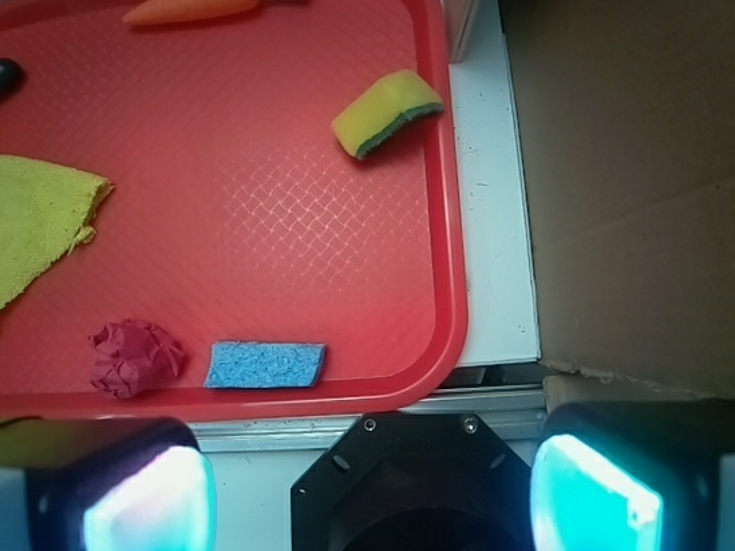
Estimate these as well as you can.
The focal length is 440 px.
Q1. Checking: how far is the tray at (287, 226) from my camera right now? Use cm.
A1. 28.8 cm

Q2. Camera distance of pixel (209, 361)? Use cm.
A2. 27.8 cm

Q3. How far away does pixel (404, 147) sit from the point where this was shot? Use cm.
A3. 29.3 cm

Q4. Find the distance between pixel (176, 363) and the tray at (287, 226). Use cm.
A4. 11.2 cm

